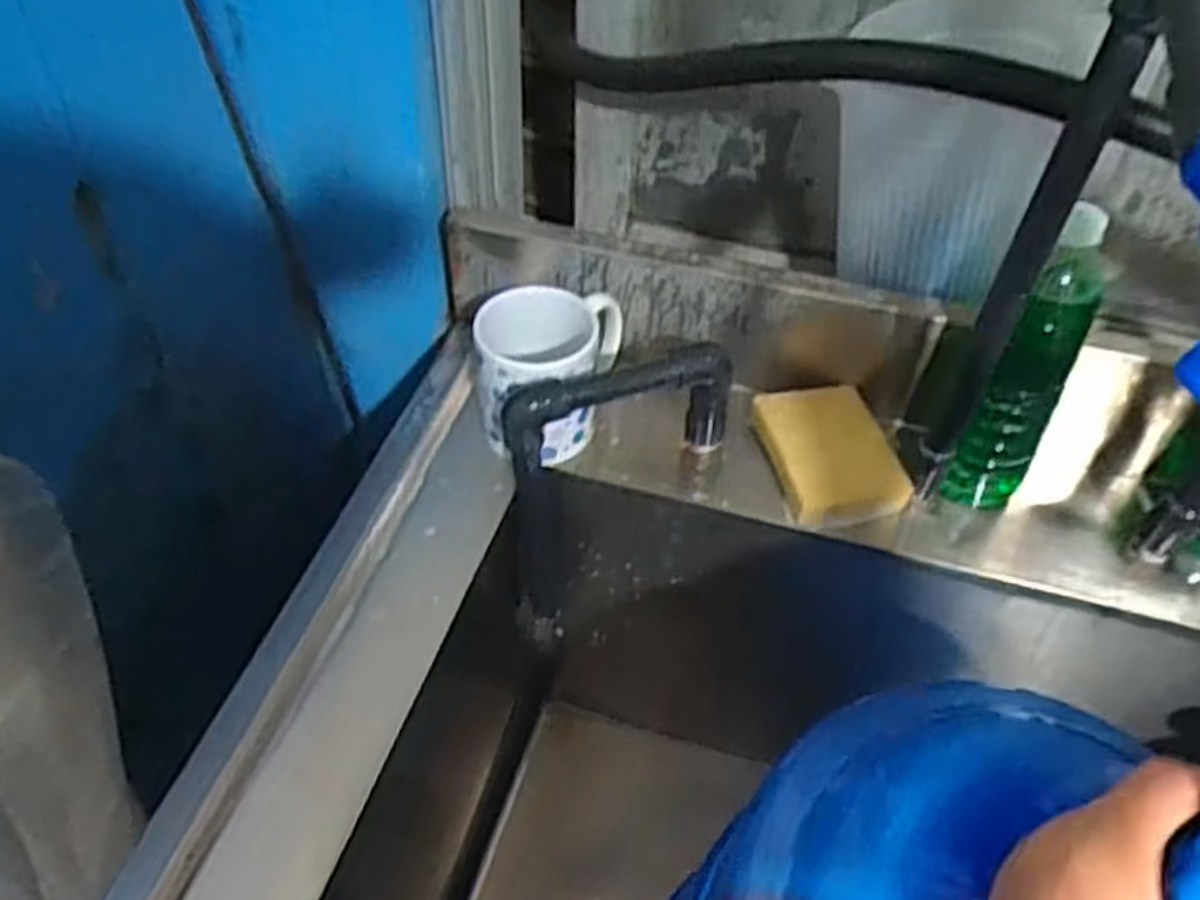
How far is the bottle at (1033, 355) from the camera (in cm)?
58.4
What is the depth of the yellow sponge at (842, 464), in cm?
64.0
